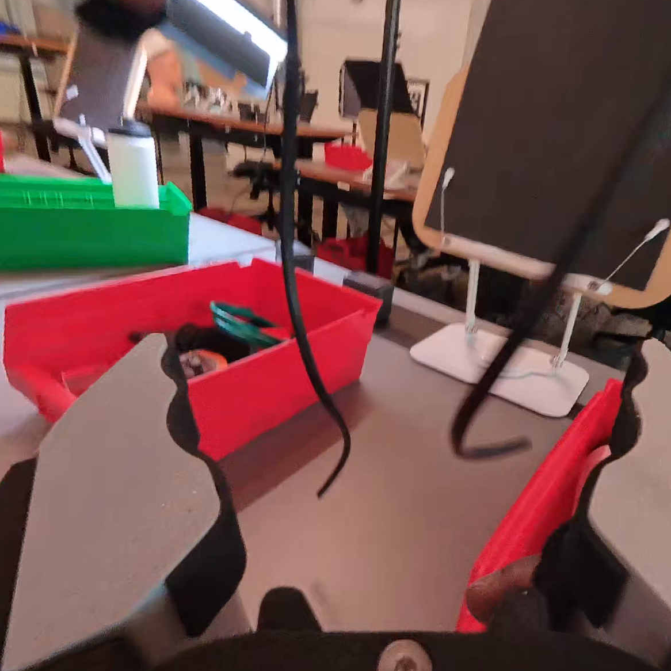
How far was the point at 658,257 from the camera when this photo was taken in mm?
439

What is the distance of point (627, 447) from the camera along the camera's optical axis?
80 mm

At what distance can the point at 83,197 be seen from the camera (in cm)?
96.6

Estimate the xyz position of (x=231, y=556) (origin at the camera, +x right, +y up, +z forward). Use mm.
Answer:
(-16, -36, 77)

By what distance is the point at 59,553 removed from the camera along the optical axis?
71 millimetres

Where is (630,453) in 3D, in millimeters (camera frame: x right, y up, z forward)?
(53, -21, 75)

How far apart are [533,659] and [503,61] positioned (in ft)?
2.106

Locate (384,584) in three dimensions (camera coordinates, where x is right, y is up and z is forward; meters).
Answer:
(0.039, -0.178, 0.322)

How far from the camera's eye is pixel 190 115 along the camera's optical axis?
275.2 cm

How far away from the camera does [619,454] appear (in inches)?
3.43

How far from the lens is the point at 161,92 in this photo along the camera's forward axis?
9.926 feet

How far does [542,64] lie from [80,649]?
0.634m

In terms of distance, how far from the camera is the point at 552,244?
0.506m

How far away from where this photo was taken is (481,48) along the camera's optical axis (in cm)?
56.0
